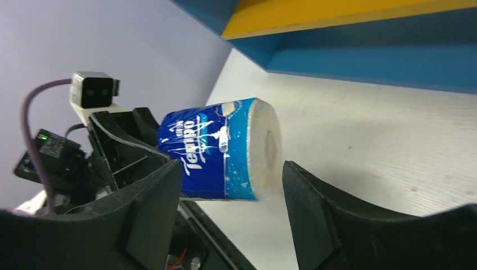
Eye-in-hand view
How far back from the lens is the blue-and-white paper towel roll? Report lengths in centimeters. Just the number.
22.0
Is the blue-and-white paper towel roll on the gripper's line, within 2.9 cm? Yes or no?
No
